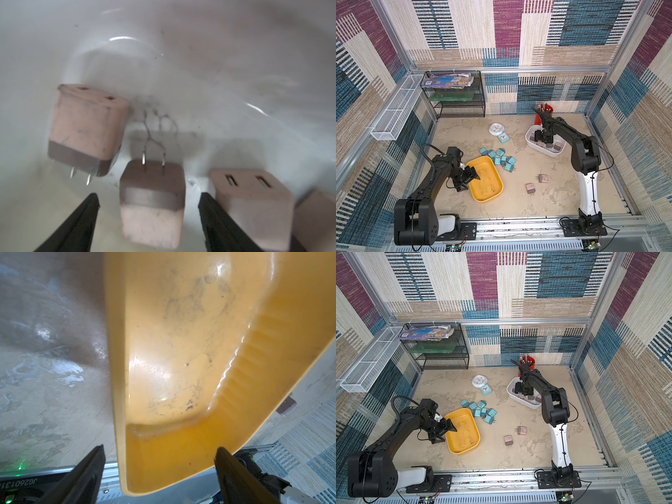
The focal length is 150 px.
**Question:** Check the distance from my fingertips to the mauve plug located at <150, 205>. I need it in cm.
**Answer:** Approx. 0.9 centimeters.

